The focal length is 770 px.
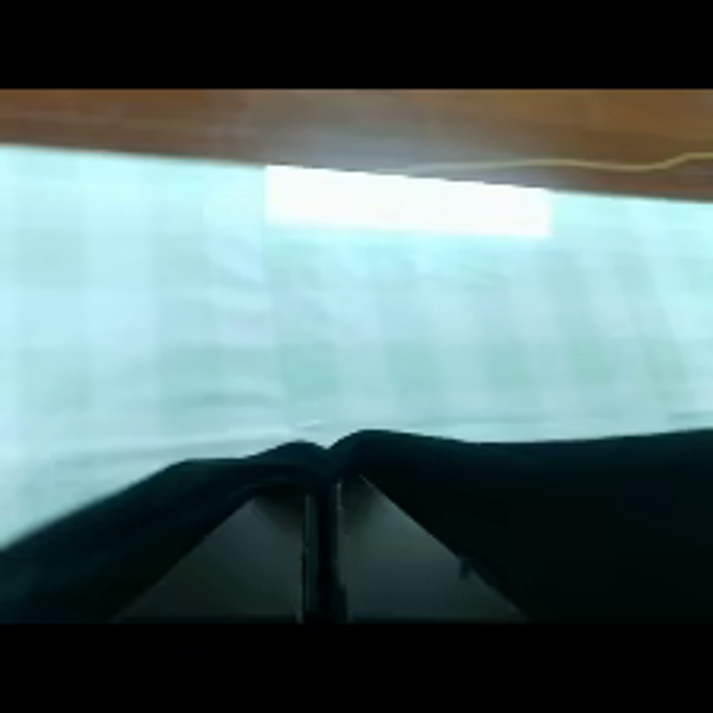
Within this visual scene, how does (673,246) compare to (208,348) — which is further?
(673,246)

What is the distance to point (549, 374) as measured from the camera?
1.853ft

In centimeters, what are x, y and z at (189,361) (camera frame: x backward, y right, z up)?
(-46.7, -8.7, 0.5)

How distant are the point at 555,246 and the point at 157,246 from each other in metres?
0.32

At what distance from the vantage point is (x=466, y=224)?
589 mm

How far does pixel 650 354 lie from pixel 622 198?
0.481 feet

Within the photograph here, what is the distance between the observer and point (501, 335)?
0.56 metres

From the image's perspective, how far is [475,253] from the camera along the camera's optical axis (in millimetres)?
581

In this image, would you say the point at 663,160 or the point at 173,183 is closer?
the point at 173,183

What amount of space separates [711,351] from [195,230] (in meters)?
0.43

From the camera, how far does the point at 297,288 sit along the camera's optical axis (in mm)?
514

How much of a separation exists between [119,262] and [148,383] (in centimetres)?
8.1

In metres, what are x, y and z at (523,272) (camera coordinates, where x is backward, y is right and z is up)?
(-0.592, 0.148, 0.075)

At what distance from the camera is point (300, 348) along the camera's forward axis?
49.9 centimetres

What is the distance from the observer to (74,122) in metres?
0.50

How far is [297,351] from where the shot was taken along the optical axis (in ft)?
1.63

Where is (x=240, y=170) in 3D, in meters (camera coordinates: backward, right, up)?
(-0.533, -0.064, 0.139)

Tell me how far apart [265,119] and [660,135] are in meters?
0.39

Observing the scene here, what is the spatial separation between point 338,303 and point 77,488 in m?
0.21

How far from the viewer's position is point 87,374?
440mm
